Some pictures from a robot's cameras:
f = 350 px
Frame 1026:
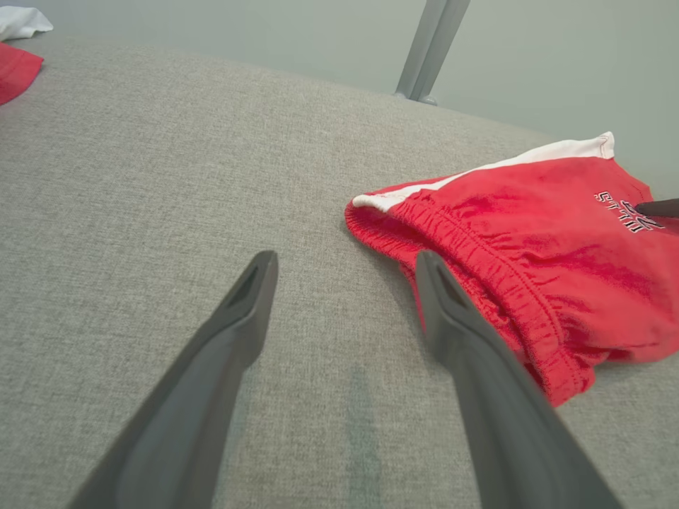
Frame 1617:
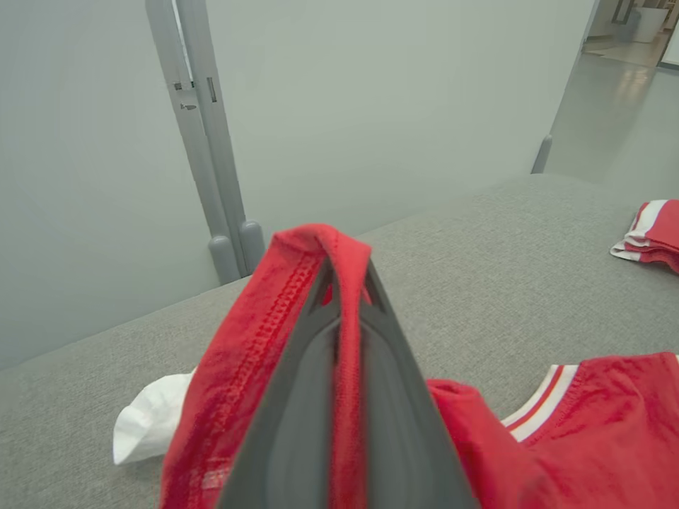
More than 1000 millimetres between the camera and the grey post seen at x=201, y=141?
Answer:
no
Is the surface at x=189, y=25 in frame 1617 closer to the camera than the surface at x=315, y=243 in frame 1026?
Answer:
no
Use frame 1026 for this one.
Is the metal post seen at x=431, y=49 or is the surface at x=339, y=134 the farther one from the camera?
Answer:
the metal post seen at x=431, y=49
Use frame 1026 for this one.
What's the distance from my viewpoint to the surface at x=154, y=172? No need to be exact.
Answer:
approx. 195 millimetres
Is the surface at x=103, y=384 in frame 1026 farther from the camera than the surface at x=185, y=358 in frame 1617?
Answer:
no
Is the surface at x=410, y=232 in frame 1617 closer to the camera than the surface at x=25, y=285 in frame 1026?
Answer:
no
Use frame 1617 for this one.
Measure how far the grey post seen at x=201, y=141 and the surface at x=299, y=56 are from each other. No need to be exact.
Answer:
approx. 208 millimetres
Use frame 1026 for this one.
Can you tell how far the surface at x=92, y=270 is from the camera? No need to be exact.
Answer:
approx. 153 millimetres
